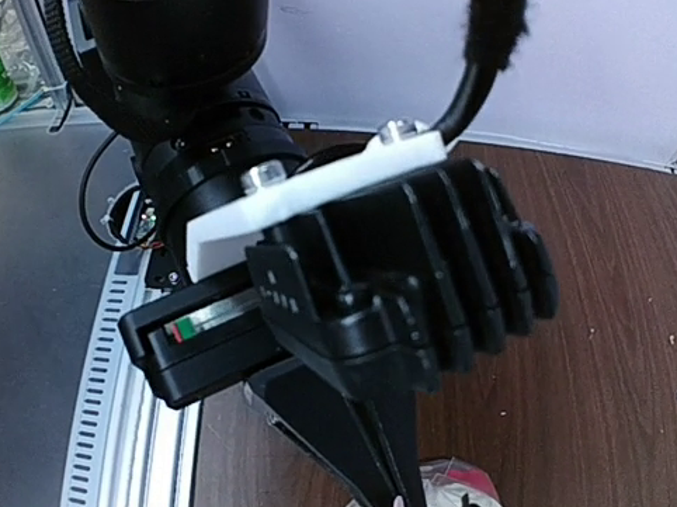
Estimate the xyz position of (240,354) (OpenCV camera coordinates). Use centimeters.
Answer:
(-2.5, 2.6, 11.8)

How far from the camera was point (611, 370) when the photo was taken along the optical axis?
455mm

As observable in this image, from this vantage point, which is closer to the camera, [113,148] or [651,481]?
[651,481]

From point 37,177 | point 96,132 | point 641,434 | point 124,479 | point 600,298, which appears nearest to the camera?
point 124,479

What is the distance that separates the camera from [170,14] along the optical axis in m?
0.104

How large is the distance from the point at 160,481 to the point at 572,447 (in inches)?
15.61

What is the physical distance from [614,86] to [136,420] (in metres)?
0.735

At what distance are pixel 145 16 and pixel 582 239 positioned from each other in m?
0.572

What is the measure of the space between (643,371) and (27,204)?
0.782 meters

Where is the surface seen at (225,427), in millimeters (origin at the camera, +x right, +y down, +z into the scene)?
(-104, 158, 407)

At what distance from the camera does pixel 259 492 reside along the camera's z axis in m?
0.377

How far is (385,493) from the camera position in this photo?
0.127m

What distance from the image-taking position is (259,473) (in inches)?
15.20

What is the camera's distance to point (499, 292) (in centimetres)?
5.8

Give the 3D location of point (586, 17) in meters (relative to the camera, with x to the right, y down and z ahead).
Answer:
(0.312, -0.303, 0.499)

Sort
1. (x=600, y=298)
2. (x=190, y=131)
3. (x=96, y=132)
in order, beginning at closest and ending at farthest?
(x=190, y=131) < (x=600, y=298) < (x=96, y=132)

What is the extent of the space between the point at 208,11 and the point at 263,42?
0.031 meters

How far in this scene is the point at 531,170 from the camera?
0.606 metres

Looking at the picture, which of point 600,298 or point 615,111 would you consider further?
point 615,111

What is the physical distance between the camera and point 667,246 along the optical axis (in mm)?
555

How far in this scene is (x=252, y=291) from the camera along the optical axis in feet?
0.402

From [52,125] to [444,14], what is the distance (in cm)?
56.4

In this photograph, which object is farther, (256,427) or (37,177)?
(37,177)
